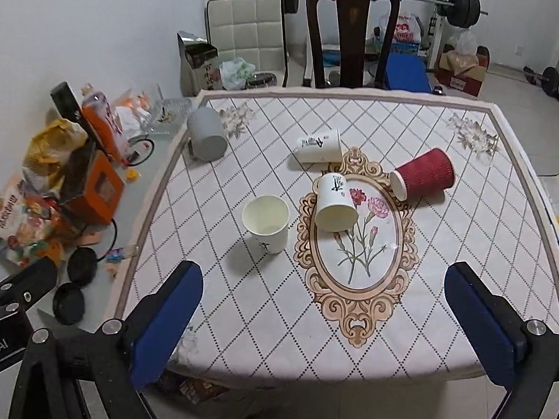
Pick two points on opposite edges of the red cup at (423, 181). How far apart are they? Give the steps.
Physical size ≈ 7.4 cm
Opposite edges: (413, 159), (430, 194)
Size in the image = √((430 - 413)² + (194 - 159)²) = 39 px
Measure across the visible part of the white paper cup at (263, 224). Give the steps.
Physical size ≈ 7.0 cm
Opposite edges: (243, 224), (288, 224)
Size in the image = 288 - 243 = 45 px
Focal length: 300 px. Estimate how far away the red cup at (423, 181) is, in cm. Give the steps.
Distance = focal length × physical size / size in the image = 300 × 7.4 / 39 = 56.9 cm
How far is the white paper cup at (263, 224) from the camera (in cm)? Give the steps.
Distance = focal length × physical size / size in the image = 300 × 7.0 / 45 = 46.7 cm
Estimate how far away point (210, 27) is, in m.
1.312
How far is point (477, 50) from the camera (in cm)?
211.5
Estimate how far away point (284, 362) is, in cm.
37.5
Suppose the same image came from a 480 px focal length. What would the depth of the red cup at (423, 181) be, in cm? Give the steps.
Distance = focal length × physical size / size in the image = 480 × 7.4 / 39 = 91.1 cm
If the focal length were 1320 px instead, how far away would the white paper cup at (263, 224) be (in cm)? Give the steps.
Distance = focal length × physical size / size in the image = 1320 × 7.0 / 45 = 205.3 cm
